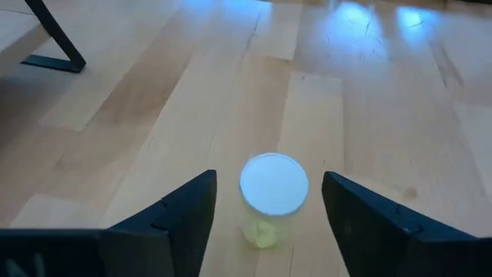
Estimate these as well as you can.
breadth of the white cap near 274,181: 1 inch
